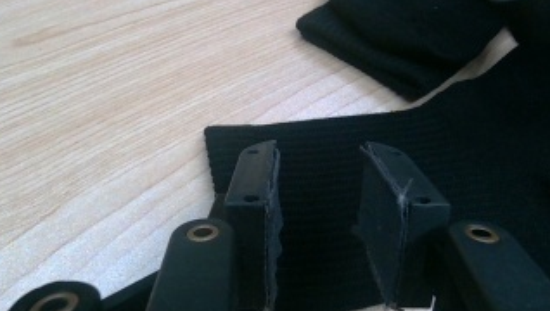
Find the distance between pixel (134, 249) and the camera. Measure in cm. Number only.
12.6
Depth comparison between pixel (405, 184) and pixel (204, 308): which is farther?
pixel (405, 184)
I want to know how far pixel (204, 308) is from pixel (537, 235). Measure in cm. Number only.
11.8
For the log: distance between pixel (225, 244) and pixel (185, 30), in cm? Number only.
14.6
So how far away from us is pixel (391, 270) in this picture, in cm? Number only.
7.6
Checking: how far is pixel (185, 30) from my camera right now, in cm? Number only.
18.7
